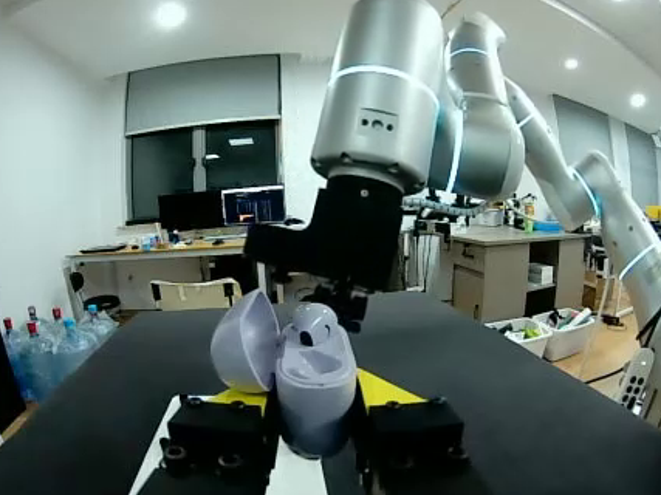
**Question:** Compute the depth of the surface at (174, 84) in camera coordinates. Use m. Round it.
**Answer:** 2.65

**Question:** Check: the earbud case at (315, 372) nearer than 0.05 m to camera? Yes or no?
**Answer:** No.

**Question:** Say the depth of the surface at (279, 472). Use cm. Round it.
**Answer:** 22

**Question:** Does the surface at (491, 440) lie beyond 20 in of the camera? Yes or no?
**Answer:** No.

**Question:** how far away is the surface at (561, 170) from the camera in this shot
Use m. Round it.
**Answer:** 0.54

